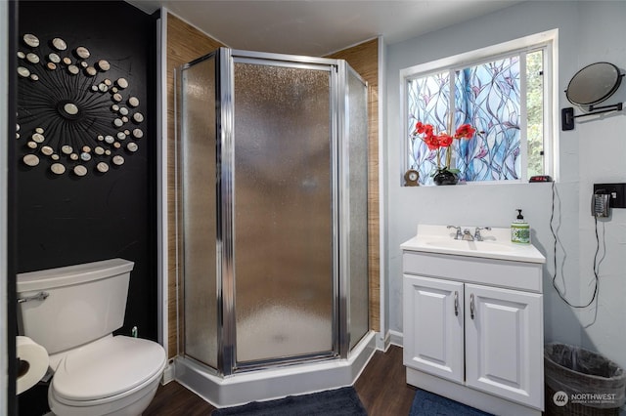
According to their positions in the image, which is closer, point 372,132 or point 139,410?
point 139,410

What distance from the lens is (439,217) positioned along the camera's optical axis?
78.2 inches

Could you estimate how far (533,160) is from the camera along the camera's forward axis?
1794mm

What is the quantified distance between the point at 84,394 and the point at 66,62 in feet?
5.18

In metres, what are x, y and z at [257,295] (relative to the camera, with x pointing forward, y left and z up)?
(1.64, 0.34, -0.54)

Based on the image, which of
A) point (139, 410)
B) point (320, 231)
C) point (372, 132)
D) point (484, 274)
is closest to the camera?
point (139, 410)

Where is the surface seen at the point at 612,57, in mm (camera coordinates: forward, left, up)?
(1407, -1573, 793)

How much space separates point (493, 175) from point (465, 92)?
0.67 metres

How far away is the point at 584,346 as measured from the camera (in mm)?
1529

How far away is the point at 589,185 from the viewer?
1.50m

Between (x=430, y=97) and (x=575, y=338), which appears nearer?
(x=575, y=338)

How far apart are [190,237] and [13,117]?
146 cm

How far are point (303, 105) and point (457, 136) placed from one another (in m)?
1.11

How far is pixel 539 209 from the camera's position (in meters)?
1.66

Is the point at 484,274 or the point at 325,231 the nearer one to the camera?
the point at 484,274

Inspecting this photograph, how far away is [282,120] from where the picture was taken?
1665 millimetres

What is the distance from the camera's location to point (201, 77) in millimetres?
1664

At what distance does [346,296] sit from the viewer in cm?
175

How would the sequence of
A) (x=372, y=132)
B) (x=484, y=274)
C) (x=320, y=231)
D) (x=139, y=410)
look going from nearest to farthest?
(x=139, y=410) → (x=484, y=274) → (x=320, y=231) → (x=372, y=132)

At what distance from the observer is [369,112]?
213 cm

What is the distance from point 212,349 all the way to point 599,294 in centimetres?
222

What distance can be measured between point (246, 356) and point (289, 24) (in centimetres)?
226

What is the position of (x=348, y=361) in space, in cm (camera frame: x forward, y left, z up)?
(169, -23, -97)
